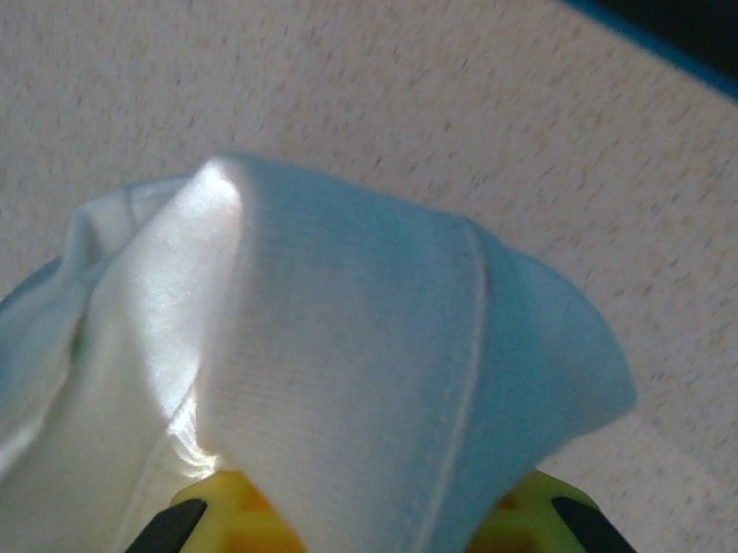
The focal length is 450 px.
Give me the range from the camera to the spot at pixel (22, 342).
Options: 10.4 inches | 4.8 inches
10.4 inches
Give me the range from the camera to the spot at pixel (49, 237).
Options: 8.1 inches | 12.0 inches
12.0 inches
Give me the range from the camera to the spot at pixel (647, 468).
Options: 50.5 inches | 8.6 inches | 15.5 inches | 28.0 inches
8.6 inches
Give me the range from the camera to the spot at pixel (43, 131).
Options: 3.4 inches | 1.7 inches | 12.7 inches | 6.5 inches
12.7 inches
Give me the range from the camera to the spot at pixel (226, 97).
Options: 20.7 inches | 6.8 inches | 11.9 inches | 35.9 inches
11.9 inches
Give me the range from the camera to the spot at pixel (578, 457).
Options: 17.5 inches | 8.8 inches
8.8 inches
